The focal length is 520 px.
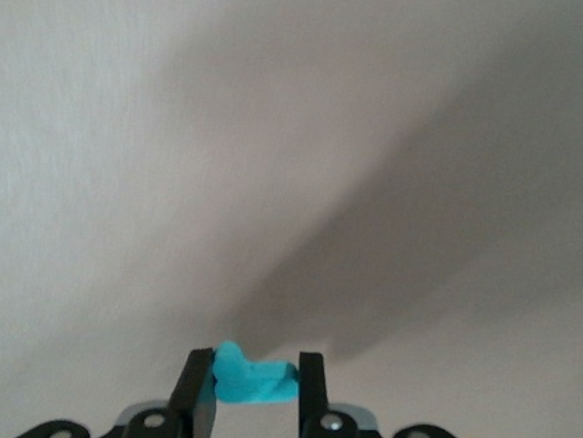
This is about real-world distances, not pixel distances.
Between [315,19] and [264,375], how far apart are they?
0.348 ft

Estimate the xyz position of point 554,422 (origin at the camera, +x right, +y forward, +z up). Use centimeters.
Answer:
(9.8, 19.4, -7.6)

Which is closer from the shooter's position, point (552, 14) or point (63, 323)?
point (552, 14)

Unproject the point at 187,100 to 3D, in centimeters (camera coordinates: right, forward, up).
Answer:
(-3.1, 15.5, 3.6)

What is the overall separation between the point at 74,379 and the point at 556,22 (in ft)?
0.640

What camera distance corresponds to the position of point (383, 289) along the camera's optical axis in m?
0.175

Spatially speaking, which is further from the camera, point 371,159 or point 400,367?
point 400,367

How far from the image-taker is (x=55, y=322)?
173mm

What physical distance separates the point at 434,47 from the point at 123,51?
0.093 m

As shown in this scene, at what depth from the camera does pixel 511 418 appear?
0.192 m

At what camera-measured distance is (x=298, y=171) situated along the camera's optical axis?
6.39 inches

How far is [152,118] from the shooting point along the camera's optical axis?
0.511ft

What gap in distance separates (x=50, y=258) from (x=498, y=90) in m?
0.152

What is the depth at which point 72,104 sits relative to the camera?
0.154 meters

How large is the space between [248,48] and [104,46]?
42mm

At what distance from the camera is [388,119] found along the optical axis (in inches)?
6.26

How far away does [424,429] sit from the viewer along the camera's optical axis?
0.371ft

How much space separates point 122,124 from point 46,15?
0.122 feet

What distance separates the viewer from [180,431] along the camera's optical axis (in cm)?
12.1

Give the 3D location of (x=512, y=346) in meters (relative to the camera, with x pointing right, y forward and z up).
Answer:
(0.078, 0.184, -0.045)

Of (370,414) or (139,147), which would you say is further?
(370,414)
